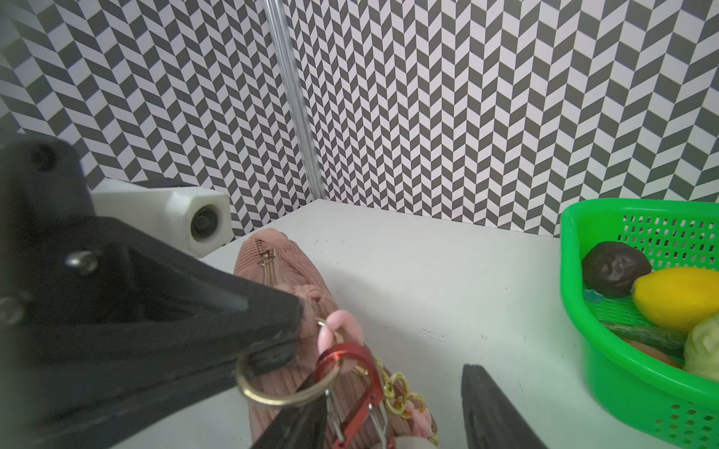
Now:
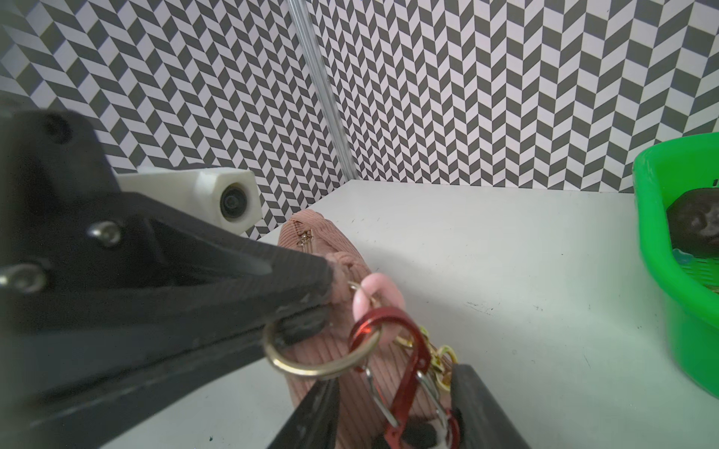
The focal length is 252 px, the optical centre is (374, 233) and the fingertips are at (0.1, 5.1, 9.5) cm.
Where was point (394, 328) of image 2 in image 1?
[353, 361]
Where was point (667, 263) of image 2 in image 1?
[579, 305]
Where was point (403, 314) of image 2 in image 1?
[362, 350]
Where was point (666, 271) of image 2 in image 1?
[578, 311]
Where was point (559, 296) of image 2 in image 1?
[501, 326]
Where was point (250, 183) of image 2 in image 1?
[224, 205]
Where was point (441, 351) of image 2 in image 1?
[394, 377]
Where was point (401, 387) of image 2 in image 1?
[354, 407]
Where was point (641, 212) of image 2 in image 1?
[563, 258]
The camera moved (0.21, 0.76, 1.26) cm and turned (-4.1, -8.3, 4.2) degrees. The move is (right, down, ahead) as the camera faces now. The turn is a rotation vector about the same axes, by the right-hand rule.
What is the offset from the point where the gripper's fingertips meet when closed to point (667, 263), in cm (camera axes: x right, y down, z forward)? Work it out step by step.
In image 1: (579, 305)
Lens distortion: small, but non-square pixels can throw off triangulation
Estimated depth ≈ 14.8 cm
Right of the camera ≈ 17.3 cm
Down from the camera ≈ 1.6 cm
Offset = (right, down, depth) - fingertips = (17.3, 1.6, 14.8) - (0.1, 5.1, 9.5) = (17.2, -3.5, 5.3) cm
Is that point where the fingertips would close? no
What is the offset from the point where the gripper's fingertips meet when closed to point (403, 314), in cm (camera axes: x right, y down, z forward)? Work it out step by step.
In image 1: (362, 350)
Lens distortion: small, but non-square pixels can throw off triangulation
Estimated depth ≈ 9.5 cm
Right of the camera ≈ 1.1 cm
Down from the camera ≈ 2.9 cm
Offset = (right, down, depth) - fingertips = (1.1, 2.9, 9.5) - (0.1, 5.1, 9.5) = (1.0, -2.2, 0.0) cm
Is that point where the fingertips would close? no
